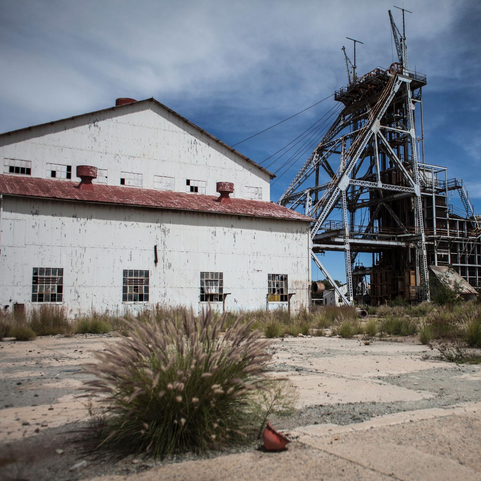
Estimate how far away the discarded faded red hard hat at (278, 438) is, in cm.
368.6
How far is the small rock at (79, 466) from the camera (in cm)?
341.2
